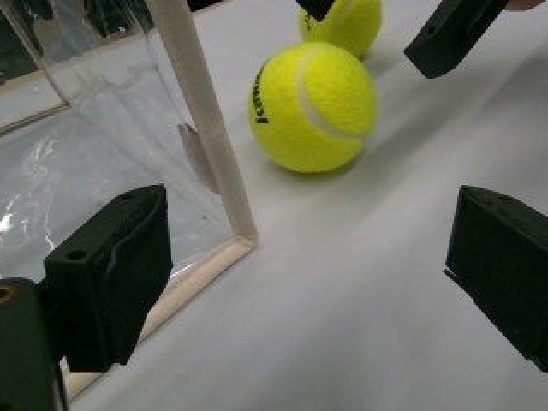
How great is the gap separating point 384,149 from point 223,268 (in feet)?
0.401

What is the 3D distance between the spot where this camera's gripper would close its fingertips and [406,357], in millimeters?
66

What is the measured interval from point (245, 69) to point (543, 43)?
0.257m

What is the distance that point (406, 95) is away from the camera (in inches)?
10.60

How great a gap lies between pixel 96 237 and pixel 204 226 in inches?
4.59

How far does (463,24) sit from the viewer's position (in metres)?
0.149

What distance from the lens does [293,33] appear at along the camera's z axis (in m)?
0.390

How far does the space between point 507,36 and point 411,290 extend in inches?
11.72

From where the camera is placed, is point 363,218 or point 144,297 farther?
point 363,218

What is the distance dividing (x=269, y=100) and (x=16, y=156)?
204mm

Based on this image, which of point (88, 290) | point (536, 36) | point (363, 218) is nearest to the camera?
point (88, 290)

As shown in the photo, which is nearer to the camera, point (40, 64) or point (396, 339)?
point (396, 339)

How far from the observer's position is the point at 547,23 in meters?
0.340

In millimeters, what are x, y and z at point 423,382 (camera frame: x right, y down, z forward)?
(51, 60, 124)

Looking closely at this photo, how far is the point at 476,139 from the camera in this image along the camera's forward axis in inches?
8.69

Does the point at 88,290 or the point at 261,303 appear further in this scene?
the point at 261,303

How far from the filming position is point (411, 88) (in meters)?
0.276

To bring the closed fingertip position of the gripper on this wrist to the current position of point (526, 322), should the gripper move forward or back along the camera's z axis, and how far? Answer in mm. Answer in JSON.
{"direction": "back", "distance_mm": 40}

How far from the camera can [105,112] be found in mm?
253

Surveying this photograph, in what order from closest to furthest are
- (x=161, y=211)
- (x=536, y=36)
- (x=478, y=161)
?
1. (x=161, y=211)
2. (x=478, y=161)
3. (x=536, y=36)

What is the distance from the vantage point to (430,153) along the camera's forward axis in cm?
21.6

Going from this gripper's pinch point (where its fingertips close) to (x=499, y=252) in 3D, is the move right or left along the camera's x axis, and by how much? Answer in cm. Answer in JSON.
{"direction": "right", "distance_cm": 3.3}

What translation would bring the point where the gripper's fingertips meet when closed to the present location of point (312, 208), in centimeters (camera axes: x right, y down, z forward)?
(0.7, -0.1, 8.3)

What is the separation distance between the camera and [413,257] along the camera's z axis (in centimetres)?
16.3

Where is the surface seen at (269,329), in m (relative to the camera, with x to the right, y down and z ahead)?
(-0.002, 0.049, 0.146)

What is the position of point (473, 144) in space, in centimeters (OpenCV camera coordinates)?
(11.9, -3.6, 21.7)

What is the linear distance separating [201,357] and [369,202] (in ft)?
0.358
